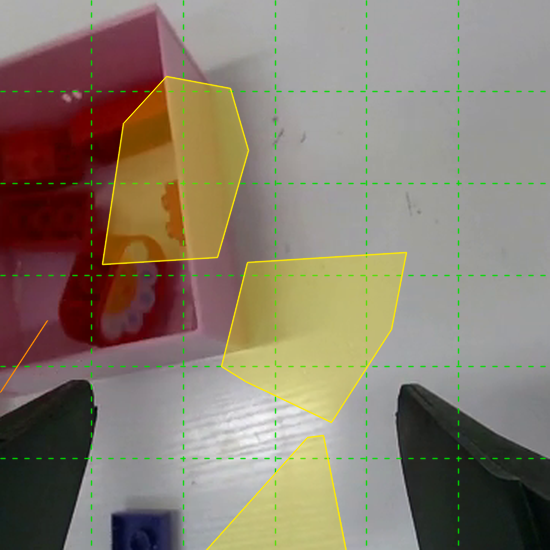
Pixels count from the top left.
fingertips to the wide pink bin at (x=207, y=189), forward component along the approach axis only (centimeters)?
17.2 cm
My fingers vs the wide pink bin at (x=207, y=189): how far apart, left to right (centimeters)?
left: 2.6 cm
